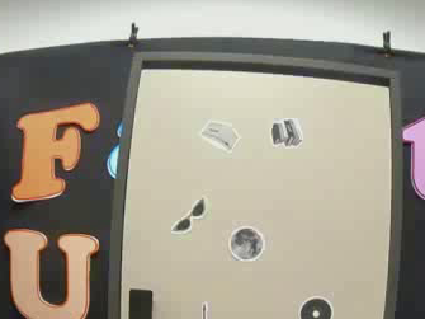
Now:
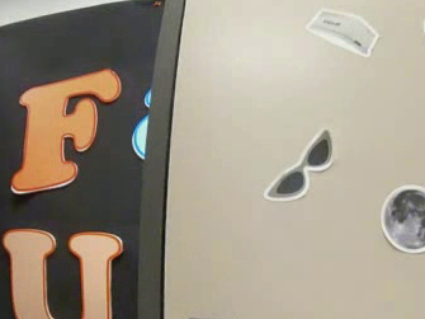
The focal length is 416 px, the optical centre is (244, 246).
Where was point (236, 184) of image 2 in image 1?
[155, 222]
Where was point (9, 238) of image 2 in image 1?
[9, 236]
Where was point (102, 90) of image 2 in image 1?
[84, 121]
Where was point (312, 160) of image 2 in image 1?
[195, 213]
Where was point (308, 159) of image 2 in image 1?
[193, 212]
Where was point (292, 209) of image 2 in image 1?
[183, 237]
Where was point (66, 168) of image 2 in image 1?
[56, 183]
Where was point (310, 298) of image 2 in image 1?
[190, 281]
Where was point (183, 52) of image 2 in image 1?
[132, 149]
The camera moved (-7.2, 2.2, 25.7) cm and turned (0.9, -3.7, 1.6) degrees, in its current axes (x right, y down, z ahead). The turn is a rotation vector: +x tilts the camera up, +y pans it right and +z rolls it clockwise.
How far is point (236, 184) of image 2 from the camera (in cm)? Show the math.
In image 1: (155, 222)
Lens distortion: too large to triangulate
Estimated depth ≈ 25.0 cm
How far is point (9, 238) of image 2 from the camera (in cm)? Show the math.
In image 1: (9, 236)
Lens distortion: too large to triangulate
Estimated depth ≈ 80.7 cm
